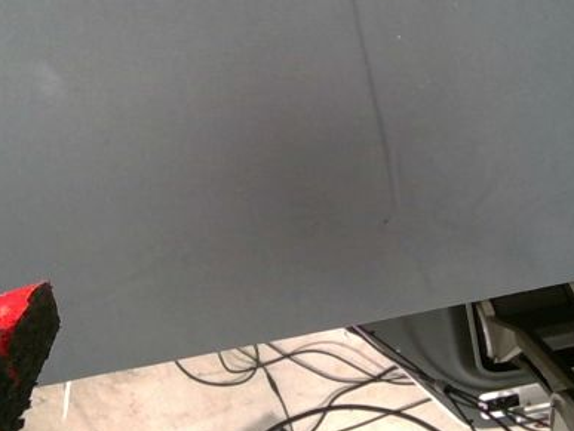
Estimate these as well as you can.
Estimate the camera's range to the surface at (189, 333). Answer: 14.9in
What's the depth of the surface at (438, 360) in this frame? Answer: 39.6in
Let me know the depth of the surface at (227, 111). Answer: 12.7in
